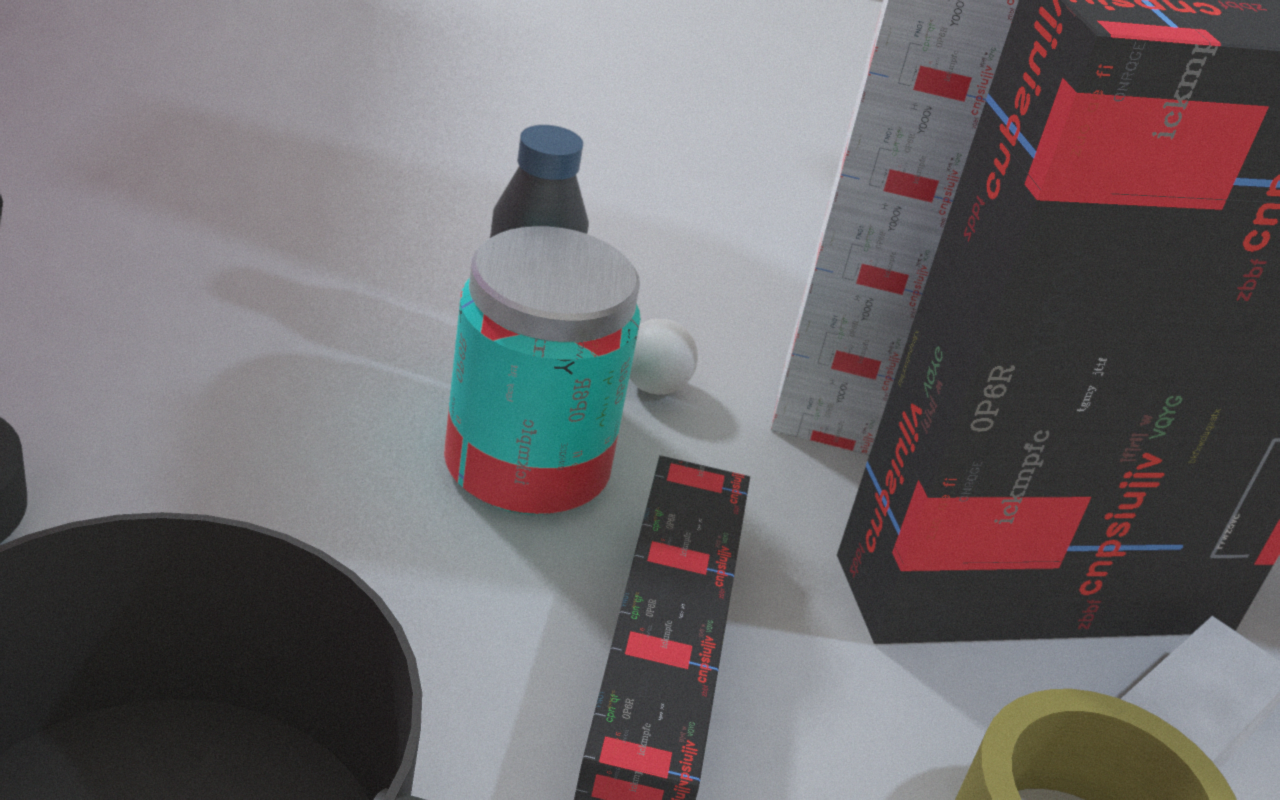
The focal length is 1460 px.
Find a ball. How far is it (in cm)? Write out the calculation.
Location: (663, 357)
Edges: (658, 393), (672, 321)
Size in pixels = sqrt((672 - 658)**2 + (393 - 321)**2) = 73 px
Physical size ~ 3.8 cm
Distance from the camera = focal length * physical size / size in pixels = 1460 * 3.8 / 73 = 76.0 cm
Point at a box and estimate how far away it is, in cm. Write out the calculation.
Location: (667, 639)
Edges: (616, 627), (721, 649)
Size in pixels = sqrt((721 - 616)**2 + (649 - 627)**2) = 107 px
Physical size ~ 4.2 cm
Distance from the camera = focal length * physical size / size in pixels = 1460 * 4.2 / 107 = 57.3 cm
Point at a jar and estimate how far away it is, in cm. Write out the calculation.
Location: (541, 369)
Edges: (512, 511), (565, 229)
Size in pixels = sqrt((565 - 512)**2 + (511 - 229)**2) = 287 px
Physical size ~ 13.1 cm
Distance from the camera = focal length * physical size / size in pixels = 1460 * 13.1 / 287 = 66.6 cm
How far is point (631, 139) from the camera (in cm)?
100.7
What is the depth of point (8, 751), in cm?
52.8
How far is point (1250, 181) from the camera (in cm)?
52.8
